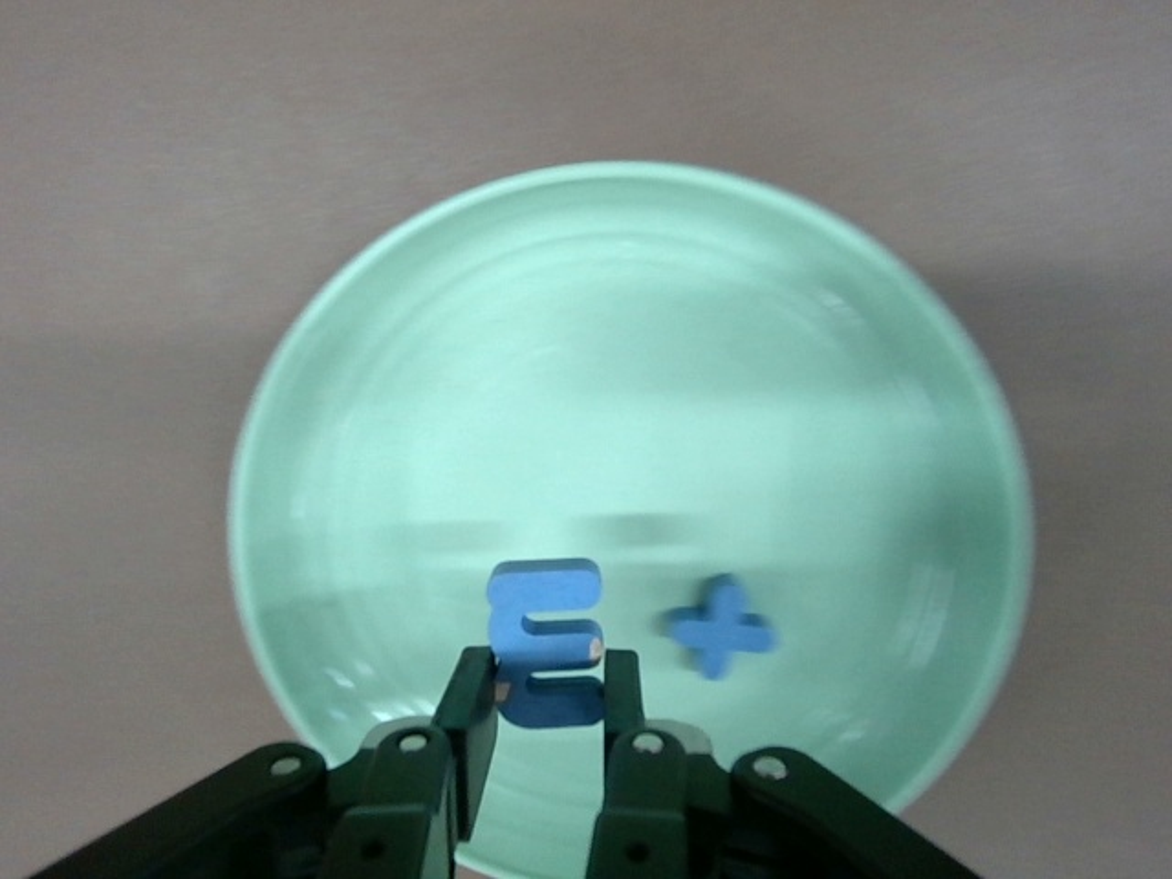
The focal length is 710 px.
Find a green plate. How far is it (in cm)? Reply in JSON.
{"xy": [661, 374], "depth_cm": 19.0}
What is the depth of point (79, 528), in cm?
21.5
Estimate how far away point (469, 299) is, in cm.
18.5
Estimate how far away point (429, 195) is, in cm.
18.7
